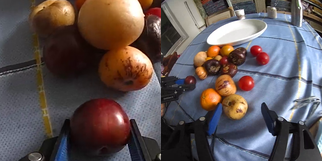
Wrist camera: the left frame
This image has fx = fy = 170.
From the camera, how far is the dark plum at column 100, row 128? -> 9.6 centimetres
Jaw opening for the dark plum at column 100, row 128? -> 3.8 centimetres
